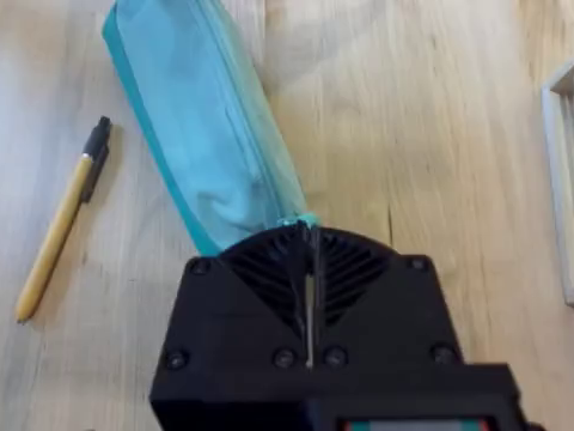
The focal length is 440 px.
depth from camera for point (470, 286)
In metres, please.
0.309 m.

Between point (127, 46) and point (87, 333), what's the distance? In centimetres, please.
19.5 cm.

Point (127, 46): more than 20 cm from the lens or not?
Yes.

